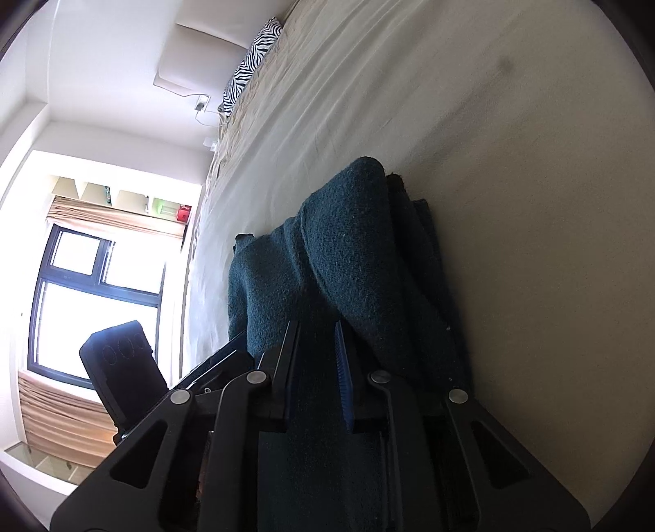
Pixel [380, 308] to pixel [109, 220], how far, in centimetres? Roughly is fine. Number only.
272
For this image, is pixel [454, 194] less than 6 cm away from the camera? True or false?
False.
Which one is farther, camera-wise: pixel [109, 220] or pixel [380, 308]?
pixel [109, 220]
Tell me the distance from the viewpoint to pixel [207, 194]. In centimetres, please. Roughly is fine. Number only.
94
